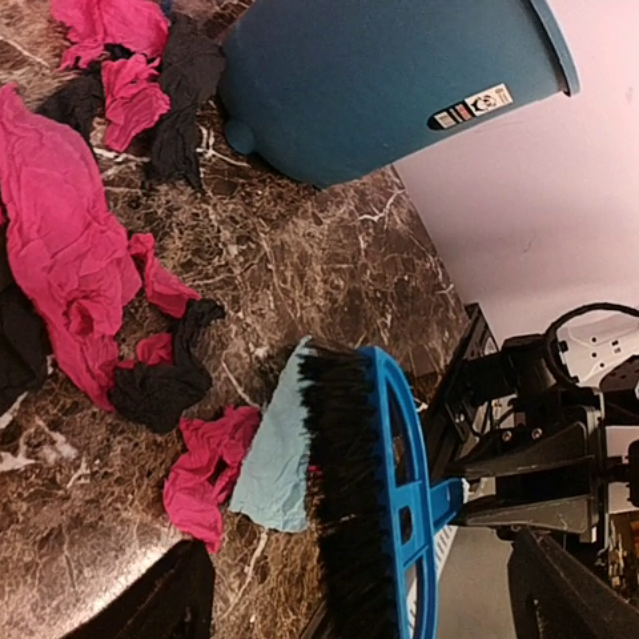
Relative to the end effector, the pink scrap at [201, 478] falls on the left.
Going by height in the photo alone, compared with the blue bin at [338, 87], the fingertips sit lower.
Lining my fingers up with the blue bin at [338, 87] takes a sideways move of 1.4 centimeters to the left.
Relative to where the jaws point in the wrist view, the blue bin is 12.0 centimeters up.
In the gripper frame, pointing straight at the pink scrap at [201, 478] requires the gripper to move down.
